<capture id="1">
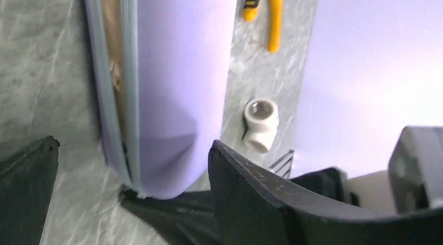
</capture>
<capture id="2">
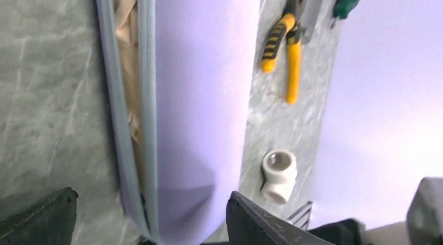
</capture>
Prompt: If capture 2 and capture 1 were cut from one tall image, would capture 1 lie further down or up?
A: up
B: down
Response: B: down

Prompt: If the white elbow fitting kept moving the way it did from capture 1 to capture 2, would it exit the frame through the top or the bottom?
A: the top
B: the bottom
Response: B: the bottom

